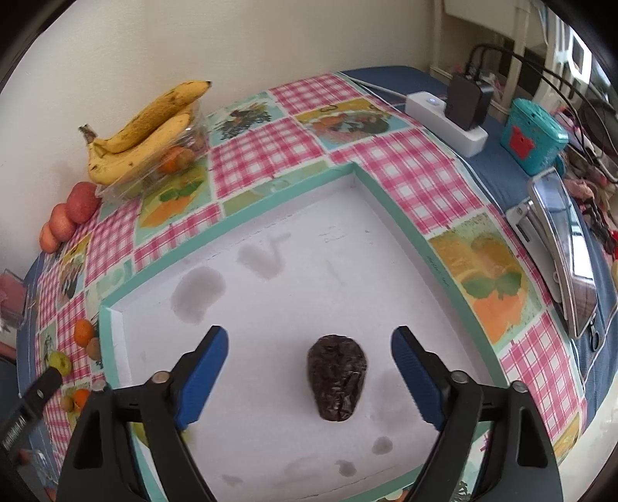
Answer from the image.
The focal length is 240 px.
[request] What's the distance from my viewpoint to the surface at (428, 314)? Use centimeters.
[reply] 15.7 cm
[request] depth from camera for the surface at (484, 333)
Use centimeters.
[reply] 11.8 cm
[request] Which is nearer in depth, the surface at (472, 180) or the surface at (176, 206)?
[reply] The surface at (472, 180)
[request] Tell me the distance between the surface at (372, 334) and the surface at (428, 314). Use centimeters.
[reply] 4.6 cm
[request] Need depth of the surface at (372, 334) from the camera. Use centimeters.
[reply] 15.9 cm
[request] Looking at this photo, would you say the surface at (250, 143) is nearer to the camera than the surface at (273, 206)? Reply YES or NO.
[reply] NO
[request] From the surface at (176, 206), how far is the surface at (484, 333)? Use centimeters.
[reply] 31.5 cm
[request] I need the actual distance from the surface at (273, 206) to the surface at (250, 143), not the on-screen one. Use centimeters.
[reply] 13.7 cm
